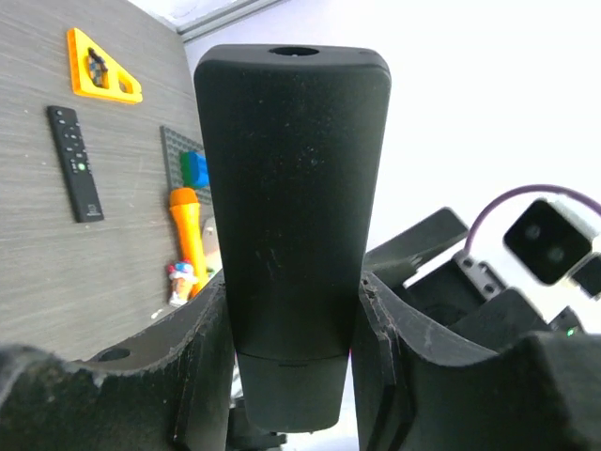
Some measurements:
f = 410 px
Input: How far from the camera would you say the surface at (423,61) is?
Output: I'd estimate 790 millimetres.
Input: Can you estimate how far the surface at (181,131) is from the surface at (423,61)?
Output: Approximately 496 millimetres.
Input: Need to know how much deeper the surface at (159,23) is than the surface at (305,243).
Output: I'd say 718 millimetres.
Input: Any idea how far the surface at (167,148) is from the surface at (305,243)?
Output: The distance is about 686 millimetres.
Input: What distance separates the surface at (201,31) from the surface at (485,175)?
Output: 683 millimetres
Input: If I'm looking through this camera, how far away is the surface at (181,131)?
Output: It's roughly 802 millimetres from the lens.
